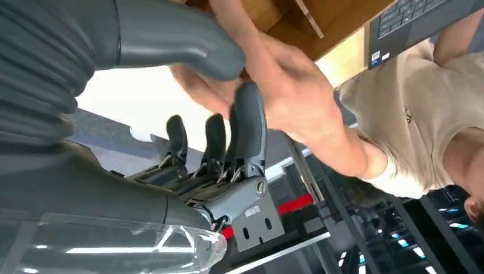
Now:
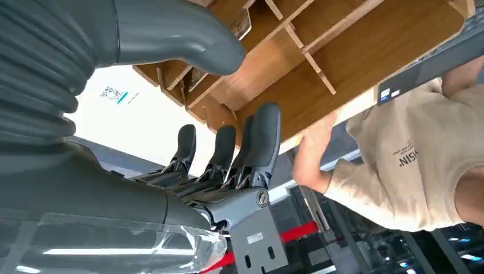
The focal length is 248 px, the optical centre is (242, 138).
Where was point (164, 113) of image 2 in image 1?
[155, 76]
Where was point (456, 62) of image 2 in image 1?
[447, 22]
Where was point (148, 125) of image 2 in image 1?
[140, 90]
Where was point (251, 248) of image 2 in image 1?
[248, 220]
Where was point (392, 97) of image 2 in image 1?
[383, 60]
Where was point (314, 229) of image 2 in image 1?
[309, 200]
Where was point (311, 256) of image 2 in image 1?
[306, 225]
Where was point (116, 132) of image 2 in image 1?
[108, 97]
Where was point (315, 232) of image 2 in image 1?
[310, 204]
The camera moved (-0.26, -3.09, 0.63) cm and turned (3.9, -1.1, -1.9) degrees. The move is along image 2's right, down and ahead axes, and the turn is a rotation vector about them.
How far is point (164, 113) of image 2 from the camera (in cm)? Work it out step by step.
Same point in image 1: (155, 76)
Lens distortion: small
Corrected for the turn = (155, 76) rotated by (-3.9, 1.1, 1.9) degrees = (163, 91)
Parallax in y = 91 − 113 = -22 px
Pixels from centre = 91 − 138 = -47 px
Depth = (focal length × move down − pixels from centre × move ahead) / parallax = (248 × (-3.09) − (-47) × 0.63) / (-22) = (-766.32 − (-29.61)) / (-22) = -736.71 / (-22) = 33.5 cm
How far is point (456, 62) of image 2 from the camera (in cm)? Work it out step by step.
Same point in image 1: (447, 22)
Lens distortion: small
Corrected for the turn = (447, 22) rotated by (-3.9, 1.1, 1.9) degrees = (453, 47)
Parallax in y = 47 − 62 = -15 px
Pixels from centre = 47 − 138 = -91 px
Depth = (focal length × move down − pixels from centre × move ahead) / parallax = (248 × (-3.09) − (-91) × 0.63) / (-15) = (-766.32 − (-57.33)) / (-15) = -708.99 / (-15) = 47.3 cm
